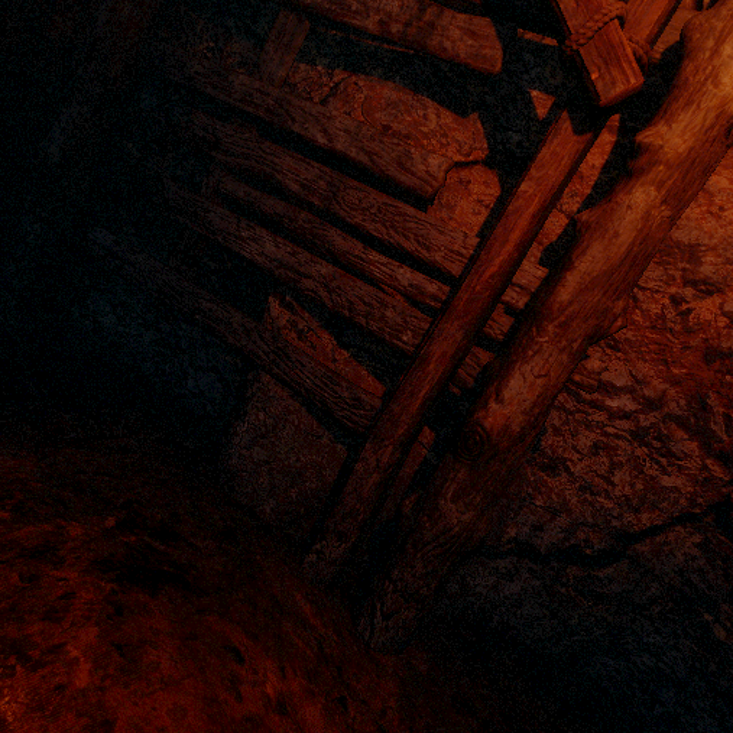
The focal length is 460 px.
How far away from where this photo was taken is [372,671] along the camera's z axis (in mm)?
2196

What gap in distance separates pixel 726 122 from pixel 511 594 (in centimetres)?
271

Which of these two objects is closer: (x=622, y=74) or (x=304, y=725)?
(x=304, y=725)

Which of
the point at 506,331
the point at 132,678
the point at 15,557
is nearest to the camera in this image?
the point at 132,678

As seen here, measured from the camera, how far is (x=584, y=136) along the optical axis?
2163 mm

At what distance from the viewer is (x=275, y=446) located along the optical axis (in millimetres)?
2807

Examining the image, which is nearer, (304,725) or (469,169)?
(304,725)

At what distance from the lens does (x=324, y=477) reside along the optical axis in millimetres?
2812

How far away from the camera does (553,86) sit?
2.76 m

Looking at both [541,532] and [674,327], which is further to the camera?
[541,532]

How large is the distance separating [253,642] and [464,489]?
1.13m

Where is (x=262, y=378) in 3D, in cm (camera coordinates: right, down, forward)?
(-67, 8, 292)

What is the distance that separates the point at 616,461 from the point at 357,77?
2.93 meters

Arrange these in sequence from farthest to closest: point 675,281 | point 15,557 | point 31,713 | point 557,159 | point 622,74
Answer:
point 675,281 → point 557,159 → point 622,74 → point 15,557 → point 31,713

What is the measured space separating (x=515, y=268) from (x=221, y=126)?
2.13 m

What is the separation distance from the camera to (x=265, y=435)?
2.82 meters

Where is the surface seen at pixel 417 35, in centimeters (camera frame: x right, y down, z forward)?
(28, -183, 263)

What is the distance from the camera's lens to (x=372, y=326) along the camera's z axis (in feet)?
8.75

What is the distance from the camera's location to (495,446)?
2104 millimetres

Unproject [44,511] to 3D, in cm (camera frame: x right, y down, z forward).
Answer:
(-138, 62, 191)

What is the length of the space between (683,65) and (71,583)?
3176 millimetres

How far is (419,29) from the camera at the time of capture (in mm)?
2626

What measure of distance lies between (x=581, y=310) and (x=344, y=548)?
1.66 metres
